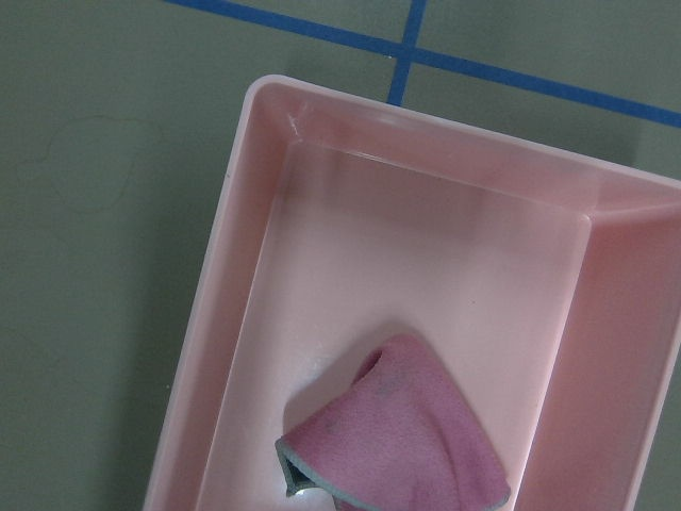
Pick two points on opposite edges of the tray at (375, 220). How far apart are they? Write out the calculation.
Real size ≈ 24.3 cm
Edges: (198, 289), (661, 405)
Size in the image = √((661 - 198)² + (405 - 289)²) = 477 px
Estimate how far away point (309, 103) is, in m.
0.264
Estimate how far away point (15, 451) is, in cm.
35.8
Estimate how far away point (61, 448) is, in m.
0.358
